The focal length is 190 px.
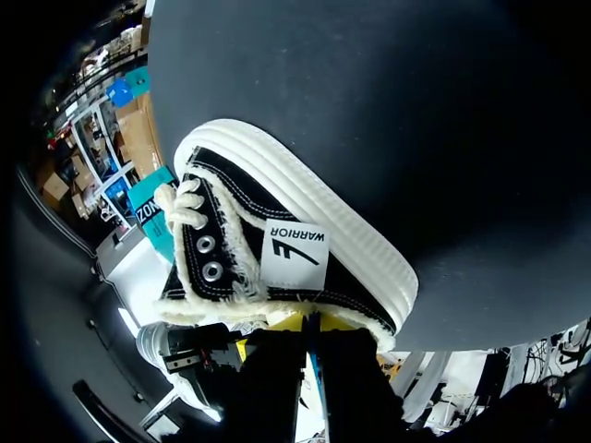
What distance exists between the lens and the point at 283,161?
0.120 meters

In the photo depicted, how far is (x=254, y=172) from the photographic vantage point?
4.51 inches

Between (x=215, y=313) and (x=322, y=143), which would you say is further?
(x=322, y=143)

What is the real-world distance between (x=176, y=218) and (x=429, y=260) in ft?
0.536

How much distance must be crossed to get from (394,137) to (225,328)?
9.69 inches

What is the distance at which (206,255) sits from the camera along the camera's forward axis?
0.095m

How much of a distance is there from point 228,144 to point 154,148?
82.9 cm

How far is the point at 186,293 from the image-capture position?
0.258 feet

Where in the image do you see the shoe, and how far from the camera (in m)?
[305, 212], 0.110 m

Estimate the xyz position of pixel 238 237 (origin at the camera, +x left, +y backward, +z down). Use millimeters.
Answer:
(39, -104, 1)

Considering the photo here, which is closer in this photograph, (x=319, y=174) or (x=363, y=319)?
(x=363, y=319)

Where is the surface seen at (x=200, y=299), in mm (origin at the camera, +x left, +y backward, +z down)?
(50, -78, 30)

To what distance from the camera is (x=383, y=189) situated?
0.323 feet

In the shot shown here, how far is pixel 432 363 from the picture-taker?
105.5 cm

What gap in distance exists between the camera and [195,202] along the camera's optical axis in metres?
0.113

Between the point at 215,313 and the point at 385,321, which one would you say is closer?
the point at 215,313

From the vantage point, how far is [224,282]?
0.088m

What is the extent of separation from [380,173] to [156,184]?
0.546 meters
